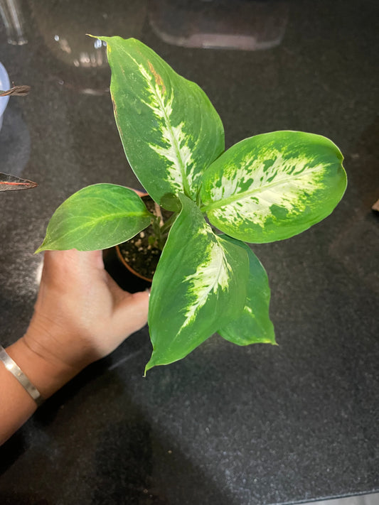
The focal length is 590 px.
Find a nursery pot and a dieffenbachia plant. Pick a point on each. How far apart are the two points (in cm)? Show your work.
Nursery pot: pixel (135, 256), depth ≈ 53.2 cm
Dieffenbachia plant: pixel (197, 193), depth ≈ 43.3 cm
Difference across the image ≈ 7.3 cm
Depth difference = 53.2 - 43.3 = 9.9 cm
Total distance = √(difference across the image² + depth difference²) = √(7.3² + 9.9²) = 12.3 cm
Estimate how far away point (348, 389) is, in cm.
57.0
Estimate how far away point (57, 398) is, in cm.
53.7
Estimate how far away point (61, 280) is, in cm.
50.4
